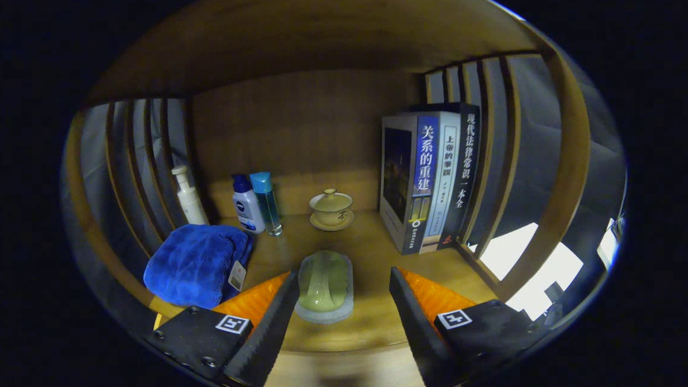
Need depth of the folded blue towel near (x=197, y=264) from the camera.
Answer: 205 millimetres
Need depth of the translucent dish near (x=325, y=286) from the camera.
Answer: 199 millimetres
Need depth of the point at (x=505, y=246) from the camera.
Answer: 464 millimetres
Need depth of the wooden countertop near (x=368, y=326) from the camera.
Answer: 183 millimetres
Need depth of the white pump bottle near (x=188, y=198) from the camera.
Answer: 307 millimetres
